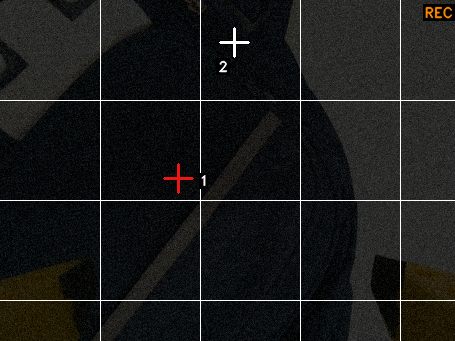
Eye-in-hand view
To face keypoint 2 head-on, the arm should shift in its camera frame up.
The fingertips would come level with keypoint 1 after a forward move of 7.2 cm.
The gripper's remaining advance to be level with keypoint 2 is 12.9 cm.
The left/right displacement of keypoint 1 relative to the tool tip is 3.0 cm left.
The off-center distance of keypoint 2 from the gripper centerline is 0.2 cm right.
